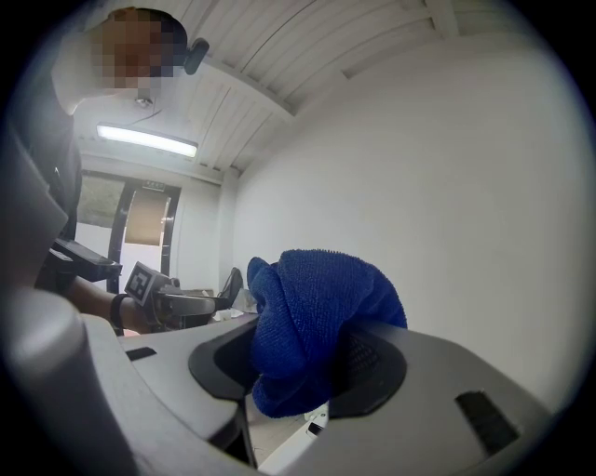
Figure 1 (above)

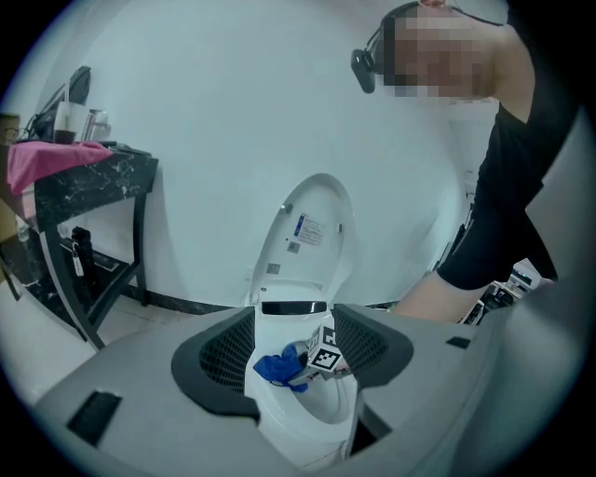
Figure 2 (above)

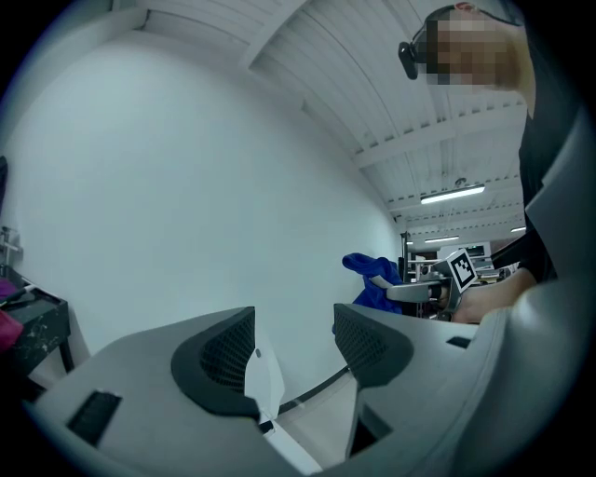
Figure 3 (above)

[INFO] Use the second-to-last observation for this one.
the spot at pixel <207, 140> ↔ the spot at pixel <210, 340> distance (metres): 0.67
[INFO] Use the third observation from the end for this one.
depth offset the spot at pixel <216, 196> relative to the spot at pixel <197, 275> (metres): 0.43
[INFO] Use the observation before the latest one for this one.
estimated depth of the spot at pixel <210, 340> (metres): 0.06
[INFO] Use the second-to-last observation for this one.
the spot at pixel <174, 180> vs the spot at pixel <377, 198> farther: spot at pixel <377, 198>
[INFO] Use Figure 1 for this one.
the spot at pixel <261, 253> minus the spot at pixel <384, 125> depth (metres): 0.69
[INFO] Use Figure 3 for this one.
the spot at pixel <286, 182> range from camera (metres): 0.82
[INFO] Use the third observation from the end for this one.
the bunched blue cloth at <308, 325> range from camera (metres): 0.07
